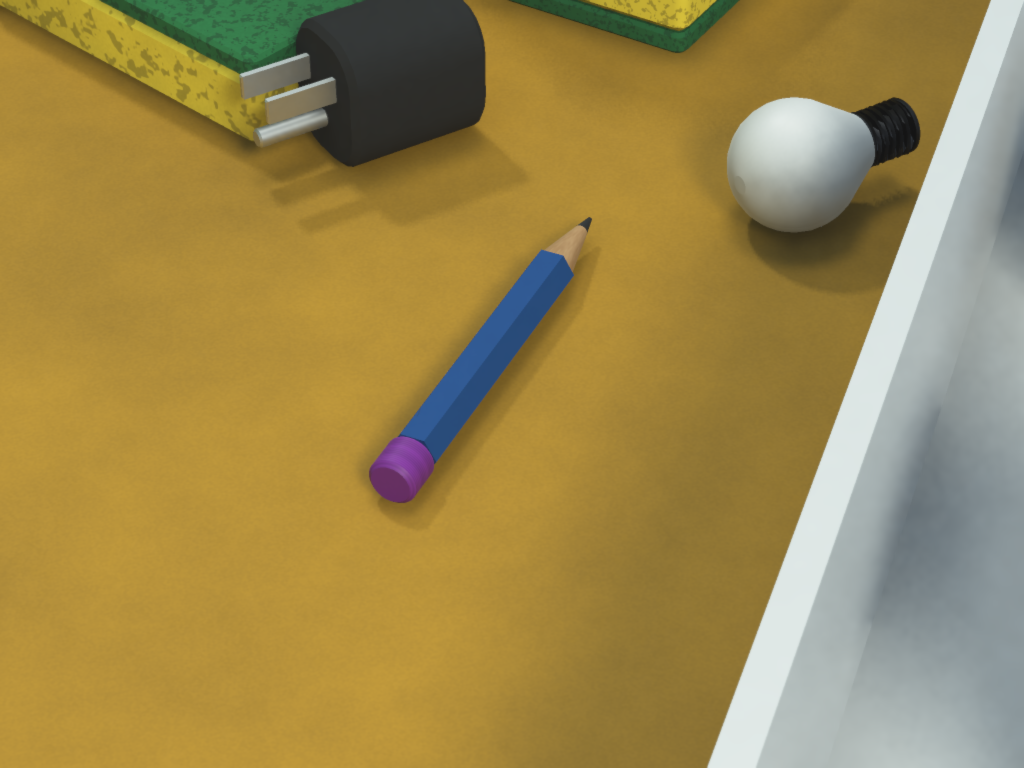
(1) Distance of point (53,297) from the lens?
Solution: 56.4cm.
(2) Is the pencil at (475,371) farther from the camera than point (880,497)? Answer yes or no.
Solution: Yes.
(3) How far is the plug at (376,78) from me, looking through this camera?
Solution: 58.4cm.
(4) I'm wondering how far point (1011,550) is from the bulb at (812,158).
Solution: 11.2cm.
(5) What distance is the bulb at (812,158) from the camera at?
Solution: 56.2cm.
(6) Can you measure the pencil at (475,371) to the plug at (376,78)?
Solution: 9.2cm.
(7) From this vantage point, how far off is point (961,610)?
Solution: 48.2cm.
